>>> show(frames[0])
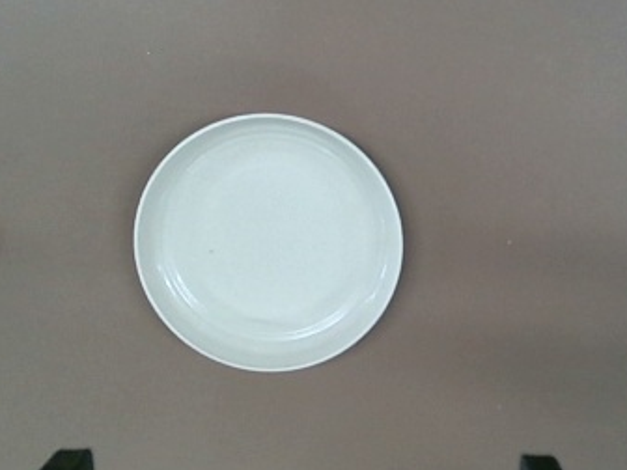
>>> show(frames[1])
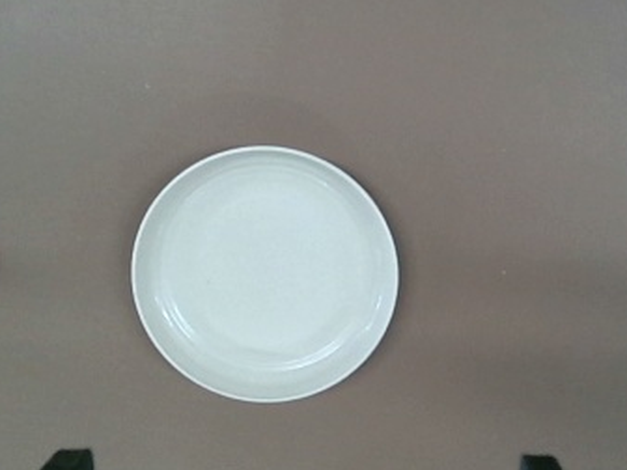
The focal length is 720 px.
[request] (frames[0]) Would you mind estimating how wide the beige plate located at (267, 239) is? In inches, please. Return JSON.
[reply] {"value_in": 7.9}
